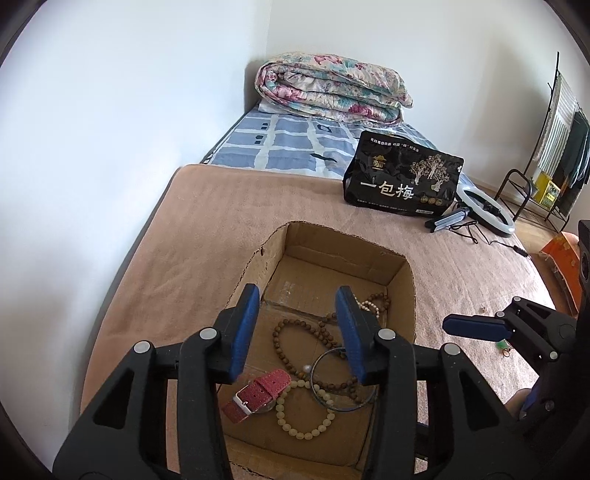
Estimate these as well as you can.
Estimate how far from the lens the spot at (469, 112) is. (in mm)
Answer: 1211mm
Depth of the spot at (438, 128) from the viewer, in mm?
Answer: 1361mm
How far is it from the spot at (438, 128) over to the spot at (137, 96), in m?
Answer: 1.847m
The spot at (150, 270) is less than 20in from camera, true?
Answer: yes
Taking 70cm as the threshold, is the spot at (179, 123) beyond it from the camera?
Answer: no
